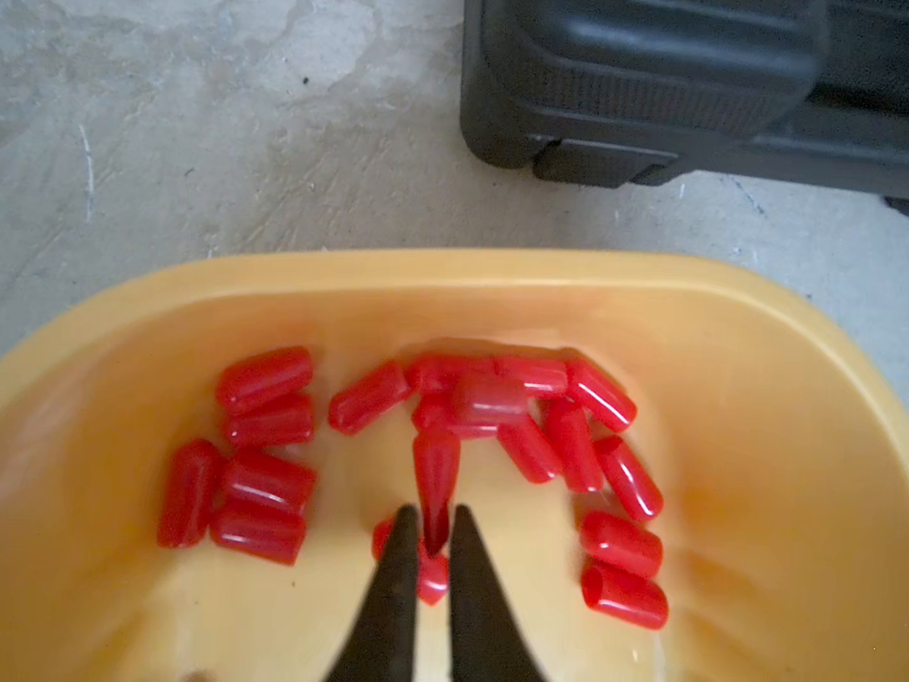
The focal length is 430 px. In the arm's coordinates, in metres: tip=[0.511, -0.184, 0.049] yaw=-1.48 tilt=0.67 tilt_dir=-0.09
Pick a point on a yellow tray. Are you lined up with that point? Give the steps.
Yellow tray: pixel (15, 578)
Spot straight below the gripper: (437, 533)
Error right in the image ≈ -0.075 m
Error up in the image ≈ 0.000 m
Image right, in the arm's axes = (cos(yaw), sin(yaw)) = (cos(-1.48), sin(-1.48)) = (0.091, -0.996)
Image up, in the arm's axes = (-sin(yaw), cos(yaw)) = (0.996, 0.091)
Move = error right × image right + error up × image up = -0.075 × (0.091, -0.996) + 0.000 × (0.996, 0.091) = (-0.007, 0.075) m
New position = tip + move = (0.511, -0.184) + (-0.007, 0.075) = (0.504, -0.109) m
Distance to move = √((-0.007)² + 0.075²) = 0.075 m
Lined up (within 0.02 m)? 0.075 ≥ 0.02, so no
